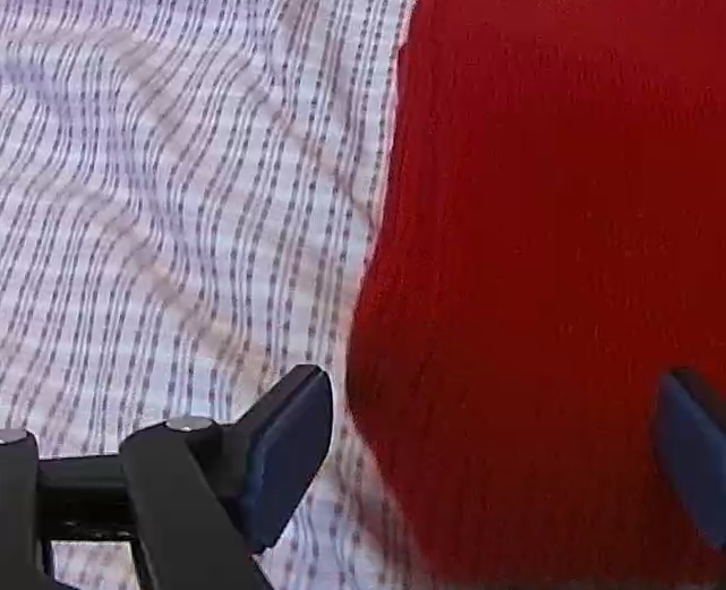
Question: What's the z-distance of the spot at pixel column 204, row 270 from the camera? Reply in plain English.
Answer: Roughly 253 millimetres from the viewpoint.

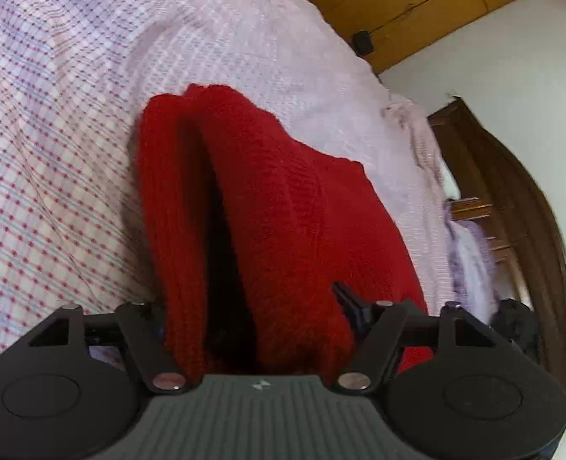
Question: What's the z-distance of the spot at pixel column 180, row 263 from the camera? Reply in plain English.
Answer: Roughly 118 millimetres from the viewpoint.

